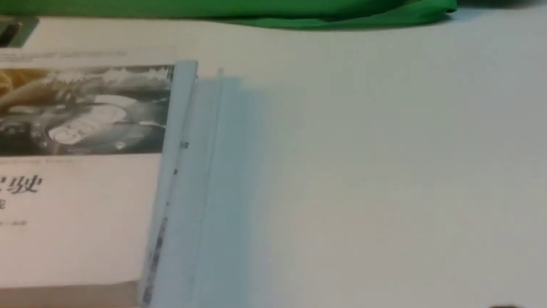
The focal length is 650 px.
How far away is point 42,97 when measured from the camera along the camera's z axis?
0.338 meters

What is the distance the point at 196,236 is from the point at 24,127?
94 mm

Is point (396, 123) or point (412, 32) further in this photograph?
point (412, 32)

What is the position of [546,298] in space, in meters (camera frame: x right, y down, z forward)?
(0.113, 0.060, 0.262)

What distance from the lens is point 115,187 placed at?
273 millimetres

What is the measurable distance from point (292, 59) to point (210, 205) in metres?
0.169

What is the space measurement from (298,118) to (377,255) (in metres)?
0.127

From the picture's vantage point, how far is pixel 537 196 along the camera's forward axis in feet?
1.047

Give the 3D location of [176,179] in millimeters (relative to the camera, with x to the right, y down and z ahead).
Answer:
(-46, 12, 319)

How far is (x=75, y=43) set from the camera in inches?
18.72

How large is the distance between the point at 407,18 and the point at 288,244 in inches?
10.35

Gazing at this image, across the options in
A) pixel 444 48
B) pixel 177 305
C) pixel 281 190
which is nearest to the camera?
pixel 177 305

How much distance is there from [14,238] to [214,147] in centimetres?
13.7

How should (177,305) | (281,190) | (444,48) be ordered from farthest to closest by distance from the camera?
(444,48)
(281,190)
(177,305)

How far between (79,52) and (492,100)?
0.246 meters

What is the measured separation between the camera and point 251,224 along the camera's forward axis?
31.1 cm

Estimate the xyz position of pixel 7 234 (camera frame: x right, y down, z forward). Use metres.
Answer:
(-0.097, 0.030, 0.250)

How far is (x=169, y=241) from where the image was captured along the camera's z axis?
289mm

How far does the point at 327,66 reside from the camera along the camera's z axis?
44.8cm

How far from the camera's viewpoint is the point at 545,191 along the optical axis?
322 mm

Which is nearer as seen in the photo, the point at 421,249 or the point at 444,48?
the point at 421,249

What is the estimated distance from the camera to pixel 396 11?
19.55 inches

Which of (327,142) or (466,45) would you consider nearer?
(327,142)
